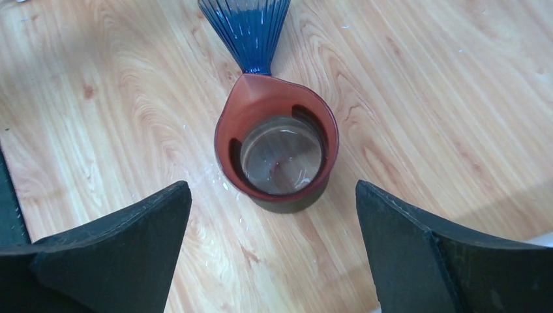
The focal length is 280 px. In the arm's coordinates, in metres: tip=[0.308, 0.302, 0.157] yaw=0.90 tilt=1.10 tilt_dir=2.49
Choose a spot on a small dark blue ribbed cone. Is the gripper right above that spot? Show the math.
Small dark blue ribbed cone: pixel (246, 21)
Spot straight below the gripper: (274, 203)
Gap right in the image ≈ -0.024 m
Gap up in the image ≈ 0.171 m
Image right, in the arm's axes = (cos(yaw), sin(yaw)) = (cos(0.90), sin(0.90)) = (0.622, 0.783)
Image up, in the arm's axes = (-sin(yaw), cos(yaw)) = (-0.783, 0.622)
Move = gap right × image right + gap up × image up = -0.024 × (0.622, 0.783) + 0.171 × (-0.783, 0.622) = (-0.149, 0.088) m
New position = tip + move = (0.308, 0.302) + (-0.149, 0.088) = (0.159, 0.390) m
Distance to move = √((-0.149)² + 0.088²) = 0.173 m
Lined up (within 0.02 m)? 0.173 ≥ 0.02, so no
